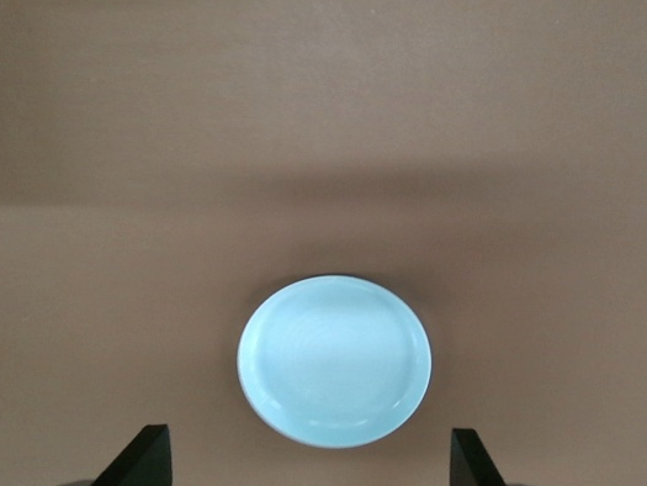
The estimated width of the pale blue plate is 186mm.
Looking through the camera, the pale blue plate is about 470mm away.
